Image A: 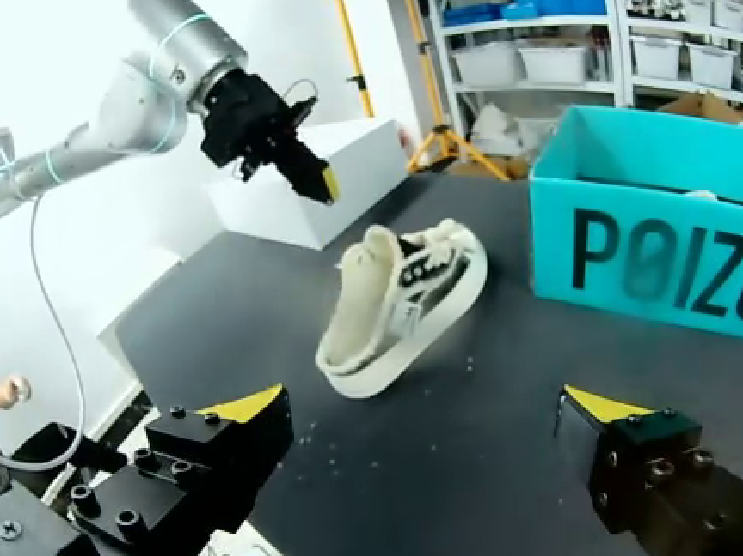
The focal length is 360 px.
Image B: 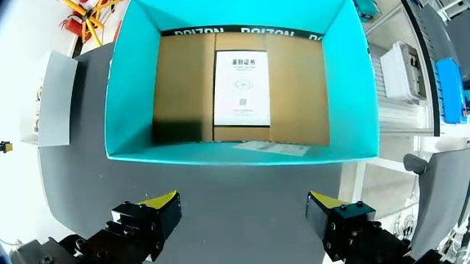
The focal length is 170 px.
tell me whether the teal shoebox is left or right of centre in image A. right
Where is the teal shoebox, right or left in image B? left
